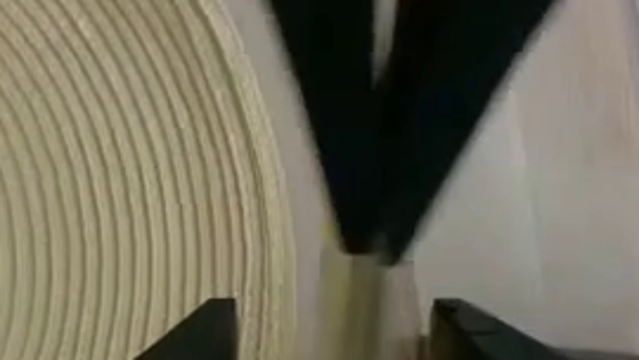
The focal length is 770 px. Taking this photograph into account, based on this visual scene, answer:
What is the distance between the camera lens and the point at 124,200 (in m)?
0.23

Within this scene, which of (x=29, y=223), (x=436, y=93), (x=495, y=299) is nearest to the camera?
(x=436, y=93)

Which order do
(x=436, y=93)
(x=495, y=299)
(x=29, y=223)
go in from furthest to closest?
(x=495, y=299)
(x=29, y=223)
(x=436, y=93)

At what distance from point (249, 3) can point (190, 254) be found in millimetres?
84

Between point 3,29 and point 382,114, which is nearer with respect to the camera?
point 382,114

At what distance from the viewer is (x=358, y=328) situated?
244mm

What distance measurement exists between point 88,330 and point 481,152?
13.8cm

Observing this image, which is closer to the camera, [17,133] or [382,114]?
[382,114]

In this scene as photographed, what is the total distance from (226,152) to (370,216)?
14.6 centimetres

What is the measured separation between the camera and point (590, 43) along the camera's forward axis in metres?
0.27

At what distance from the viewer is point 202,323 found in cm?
9.6

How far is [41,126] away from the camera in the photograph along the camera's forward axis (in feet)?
0.77

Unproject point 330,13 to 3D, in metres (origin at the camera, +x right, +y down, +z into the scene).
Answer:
(0.001, -0.018, 0.083)

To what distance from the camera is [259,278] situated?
0.784 ft

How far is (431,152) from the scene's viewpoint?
0.10 meters

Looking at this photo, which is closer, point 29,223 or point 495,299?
point 29,223

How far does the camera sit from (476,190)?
0.847ft

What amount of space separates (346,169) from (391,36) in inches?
0.67

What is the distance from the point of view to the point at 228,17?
0.25 metres

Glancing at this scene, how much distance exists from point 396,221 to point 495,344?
2.1cm

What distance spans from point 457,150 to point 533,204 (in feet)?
0.57

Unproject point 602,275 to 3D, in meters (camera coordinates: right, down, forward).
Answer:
(0.094, 0.032, 0.261)

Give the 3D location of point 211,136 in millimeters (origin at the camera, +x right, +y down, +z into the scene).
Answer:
(-34, -14, 243)
